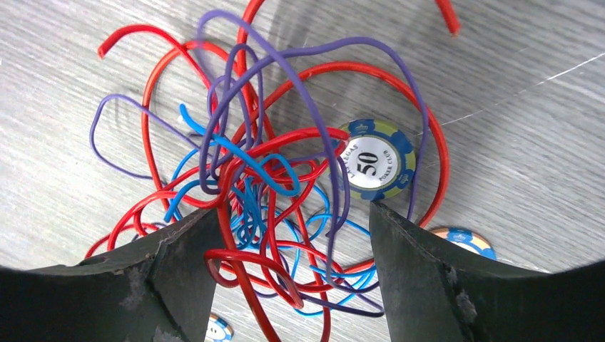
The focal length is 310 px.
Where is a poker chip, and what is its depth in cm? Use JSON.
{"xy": [459, 235], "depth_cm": 14.2}
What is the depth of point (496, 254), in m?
0.15
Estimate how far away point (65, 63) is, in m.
0.16
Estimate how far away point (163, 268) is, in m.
0.08
